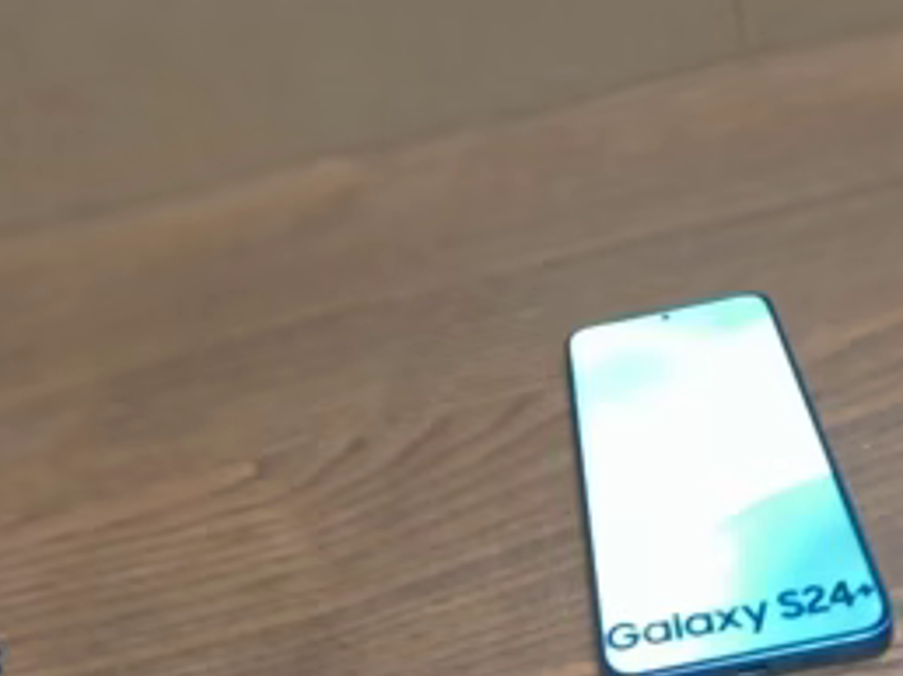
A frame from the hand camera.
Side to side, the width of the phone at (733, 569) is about 3.0 inches.
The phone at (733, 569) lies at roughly 12.2 inches from the camera.
